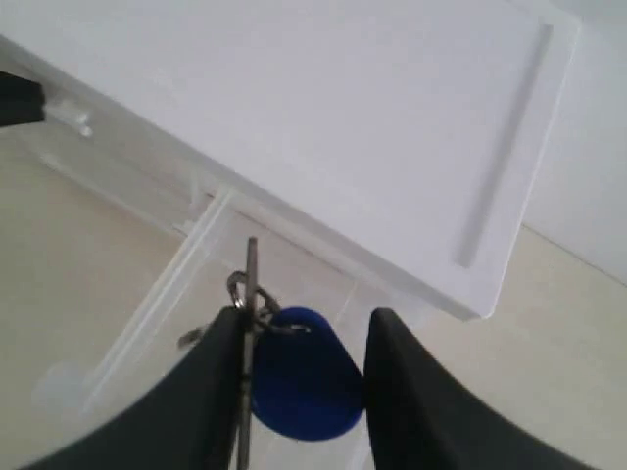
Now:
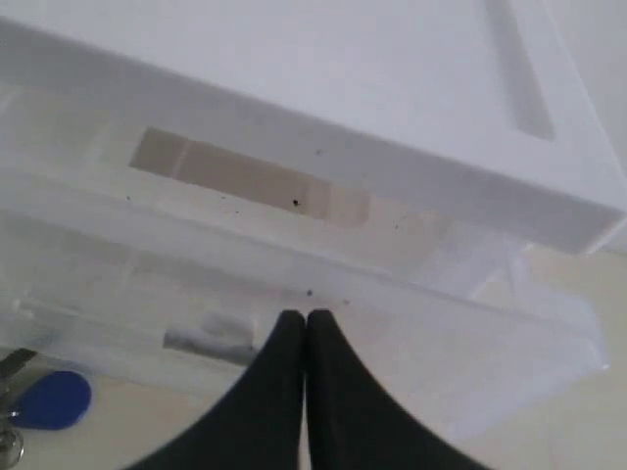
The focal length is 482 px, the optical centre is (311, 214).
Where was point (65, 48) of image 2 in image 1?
[247, 180]
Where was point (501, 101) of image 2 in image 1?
[453, 230]
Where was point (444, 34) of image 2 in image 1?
[446, 175]
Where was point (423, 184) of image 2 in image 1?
[387, 270]
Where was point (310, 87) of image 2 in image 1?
[347, 213]
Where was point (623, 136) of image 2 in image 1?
out of view
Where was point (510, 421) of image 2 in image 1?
[472, 380]
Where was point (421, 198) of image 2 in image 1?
[386, 274]
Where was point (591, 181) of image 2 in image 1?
[471, 291]
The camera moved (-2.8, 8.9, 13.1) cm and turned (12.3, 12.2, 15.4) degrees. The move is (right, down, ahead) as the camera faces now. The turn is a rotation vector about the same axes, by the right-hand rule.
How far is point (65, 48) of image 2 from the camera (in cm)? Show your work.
Match in image 1: (247, 180)
Lens distortion: small
Corrected for the turn = (247, 180) rotated by (-12.3, -12.2, -15.4) degrees = (144, 318)
Shift in y = 318 - 48 = 270 px
Pixels from centre = 318 - 214 = 104 px
Depth = (focal length * move down - pixels from centre * move ahead) / shift = (482 * 8.9 - 104 * 13.1) / 270 = (4289.8 - 1362.4) / 270 = 2927.4 / 270 = 10.8 cm
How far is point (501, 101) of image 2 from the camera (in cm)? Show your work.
Match in image 1: (453, 230)
Lens distortion: small
Corrected for the turn = (453, 230) rotated by (-12.3, -12.2, -15.4) degrees = (362, 308)
Shift in y = 308 - 101 = 207 px
Pixels from centre = 308 - 214 = 94 px
Depth = (focal length * move down - pixels from centre * move ahead) / shift = (482 * 8.9 - 94 * 13.1) / 207 = (4289.8 - 1231.4) / 207 = 3058.4 / 207 = 14.8 cm
